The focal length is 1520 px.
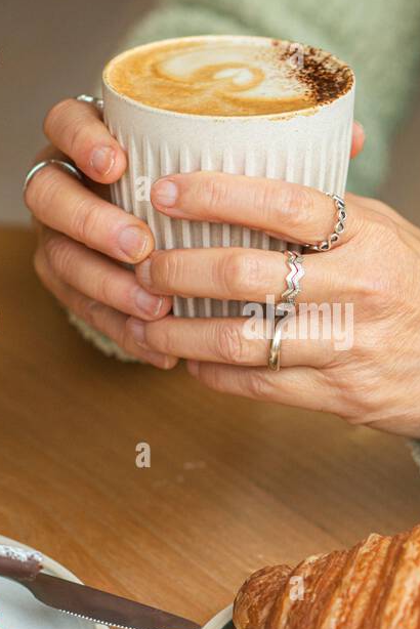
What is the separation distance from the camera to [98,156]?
72cm

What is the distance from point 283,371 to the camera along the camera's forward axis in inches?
30.3

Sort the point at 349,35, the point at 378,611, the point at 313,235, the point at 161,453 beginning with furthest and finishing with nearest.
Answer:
1. the point at 349,35
2. the point at 161,453
3. the point at 313,235
4. the point at 378,611

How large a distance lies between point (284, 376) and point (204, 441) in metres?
0.12

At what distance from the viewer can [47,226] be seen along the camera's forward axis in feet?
2.82

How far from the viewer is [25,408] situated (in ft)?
2.97

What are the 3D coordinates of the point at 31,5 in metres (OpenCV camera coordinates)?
(-0.37, -0.64, 3.23)

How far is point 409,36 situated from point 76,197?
1.69 feet

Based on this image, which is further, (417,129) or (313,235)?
(417,129)

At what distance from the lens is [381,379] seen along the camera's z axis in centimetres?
78

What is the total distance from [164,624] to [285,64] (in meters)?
0.29

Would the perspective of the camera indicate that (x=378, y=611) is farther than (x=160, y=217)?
No

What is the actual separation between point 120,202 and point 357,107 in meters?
0.46

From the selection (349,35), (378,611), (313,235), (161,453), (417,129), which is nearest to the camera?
(378,611)

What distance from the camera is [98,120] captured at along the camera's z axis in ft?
2.58

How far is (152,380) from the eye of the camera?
940 mm

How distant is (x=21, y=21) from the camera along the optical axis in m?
3.18

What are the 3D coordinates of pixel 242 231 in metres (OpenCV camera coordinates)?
(0.02, -0.04, 0.71)

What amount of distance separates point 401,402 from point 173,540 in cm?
14

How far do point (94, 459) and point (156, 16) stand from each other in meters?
0.43

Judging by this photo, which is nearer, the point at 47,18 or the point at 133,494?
the point at 133,494

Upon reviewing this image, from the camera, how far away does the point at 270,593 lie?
62cm

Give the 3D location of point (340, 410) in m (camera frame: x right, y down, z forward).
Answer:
(0.07, 0.05, 0.80)
